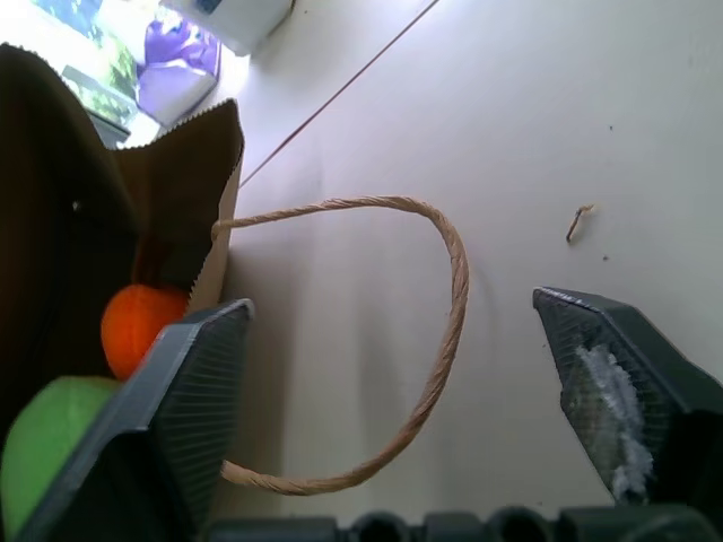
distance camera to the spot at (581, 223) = 5.5 inches.
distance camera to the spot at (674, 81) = 5.4 inches.
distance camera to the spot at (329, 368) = 7.5 inches.
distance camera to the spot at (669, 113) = 5.3 inches.
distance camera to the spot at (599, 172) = 5.6 inches.
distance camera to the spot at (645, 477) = 2.5 inches.
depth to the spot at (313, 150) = 10.9 inches.
